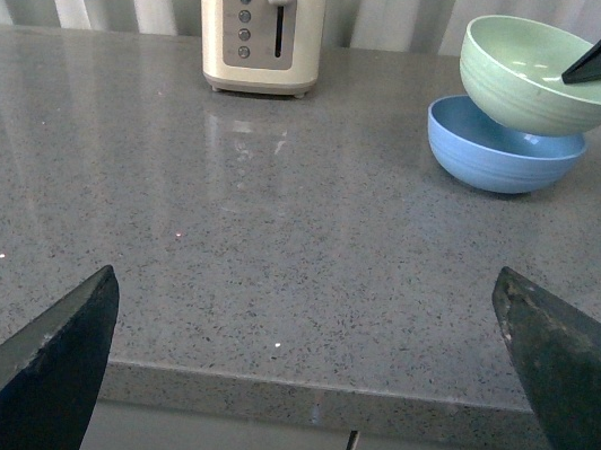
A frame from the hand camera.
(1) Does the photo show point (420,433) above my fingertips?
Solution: no
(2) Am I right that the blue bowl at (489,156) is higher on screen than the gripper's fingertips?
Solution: yes
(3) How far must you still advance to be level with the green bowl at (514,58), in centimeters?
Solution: 34.2 cm
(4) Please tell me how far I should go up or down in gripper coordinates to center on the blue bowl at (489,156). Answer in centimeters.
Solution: 8.7 cm down
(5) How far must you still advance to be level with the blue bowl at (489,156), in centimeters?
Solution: 24.6 cm
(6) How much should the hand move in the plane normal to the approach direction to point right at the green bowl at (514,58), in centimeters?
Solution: 22.8 cm right and 3.3 cm down
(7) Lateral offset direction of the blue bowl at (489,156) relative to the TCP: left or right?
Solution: right
